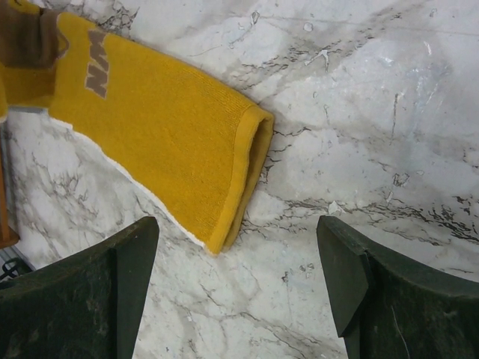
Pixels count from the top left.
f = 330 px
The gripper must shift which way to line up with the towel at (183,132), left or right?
Left.

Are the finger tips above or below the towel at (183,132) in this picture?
Below.

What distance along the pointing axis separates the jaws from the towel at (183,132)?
Around 0.115 m.

